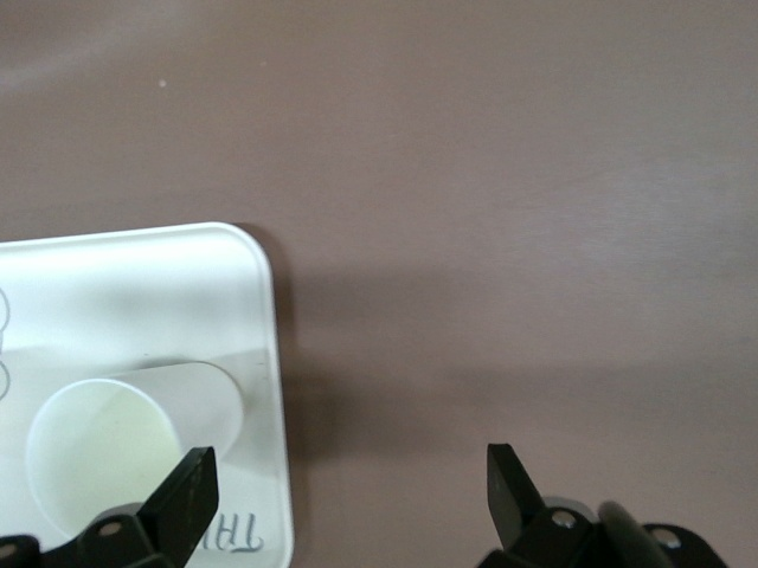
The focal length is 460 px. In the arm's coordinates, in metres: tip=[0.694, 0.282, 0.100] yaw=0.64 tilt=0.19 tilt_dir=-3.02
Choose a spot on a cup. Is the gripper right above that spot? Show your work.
Cup: at (90, 460)
Spot straight below the gripper: (390, 384)
Gap right in the picture: about -0.150 m
Gap up in the picture: about -0.031 m
Picture right, in the arm's axes = (cos(yaw), sin(yaw)) = (cos(0.64), sin(0.64)) = (0.802, 0.597)
Picture up, in the arm's axes = (-sin(yaw), cos(yaw)) = (-0.597, 0.802)
Move = gap right * picture right + gap up * picture up = -0.150 * (0.802, 0.597) + (-0.031) * (-0.597, 0.802) = (-0.102, -0.114) m
Target = tip + move = (0.694, 0.282) + (-0.102, -0.114) = (0.592, 0.168) m
Distance to move = sqrt((-0.102)^2 + (-0.114)^2) = 0.153 m
Lined up (within 0.02 m)? 0.153 >= 0.02, so no
